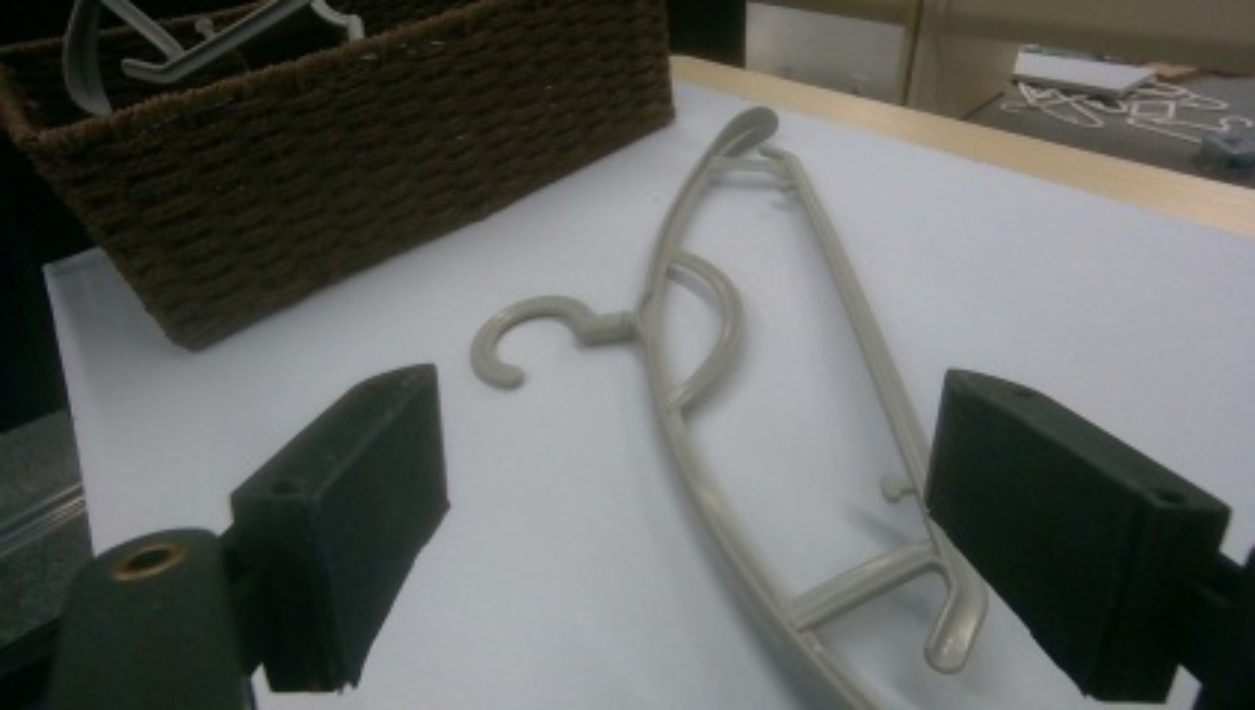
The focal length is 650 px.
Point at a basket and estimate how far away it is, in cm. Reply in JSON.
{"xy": [371, 140], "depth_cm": 36.3}
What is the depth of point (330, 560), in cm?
6.6
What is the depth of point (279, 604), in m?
0.066
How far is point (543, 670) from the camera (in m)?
0.203
